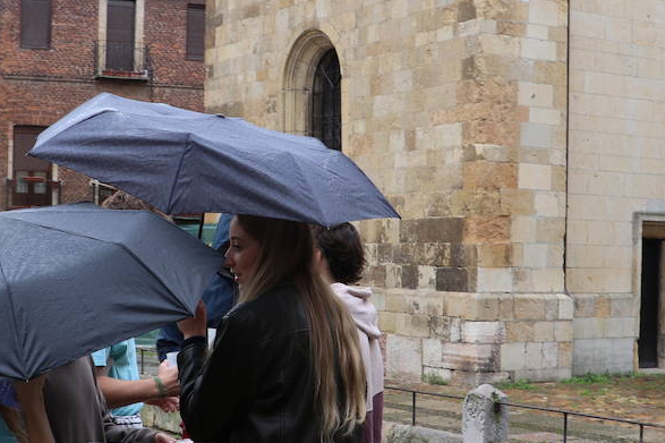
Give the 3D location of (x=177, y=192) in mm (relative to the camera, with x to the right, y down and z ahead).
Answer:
(-460, -87, 3522)

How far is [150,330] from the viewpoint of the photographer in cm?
301

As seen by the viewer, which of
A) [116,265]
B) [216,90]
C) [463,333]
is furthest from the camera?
[216,90]

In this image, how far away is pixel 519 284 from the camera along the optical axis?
13519mm

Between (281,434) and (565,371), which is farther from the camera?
(565,371)

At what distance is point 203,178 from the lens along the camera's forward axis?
3.54 meters

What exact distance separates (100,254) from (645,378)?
1219 cm

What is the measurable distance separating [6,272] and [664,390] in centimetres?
1150

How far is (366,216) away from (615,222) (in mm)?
11353

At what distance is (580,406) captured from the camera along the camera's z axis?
11.8 m

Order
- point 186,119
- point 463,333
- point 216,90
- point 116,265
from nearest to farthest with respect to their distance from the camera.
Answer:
point 116,265, point 186,119, point 463,333, point 216,90

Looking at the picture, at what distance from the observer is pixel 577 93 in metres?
14.3

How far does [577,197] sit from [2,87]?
2253 centimetres

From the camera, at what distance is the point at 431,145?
46.4 ft

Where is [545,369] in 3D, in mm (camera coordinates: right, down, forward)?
(2394, 1674, 13611)

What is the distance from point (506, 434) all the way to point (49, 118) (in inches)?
1072

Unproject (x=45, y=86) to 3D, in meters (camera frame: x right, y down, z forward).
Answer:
(-8.08, -3.80, 33.40)

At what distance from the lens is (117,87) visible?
33.9 meters

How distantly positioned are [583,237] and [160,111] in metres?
10.9

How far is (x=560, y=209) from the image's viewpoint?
13896 millimetres

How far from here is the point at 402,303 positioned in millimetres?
14402

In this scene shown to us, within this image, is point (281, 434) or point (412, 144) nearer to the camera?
point (281, 434)
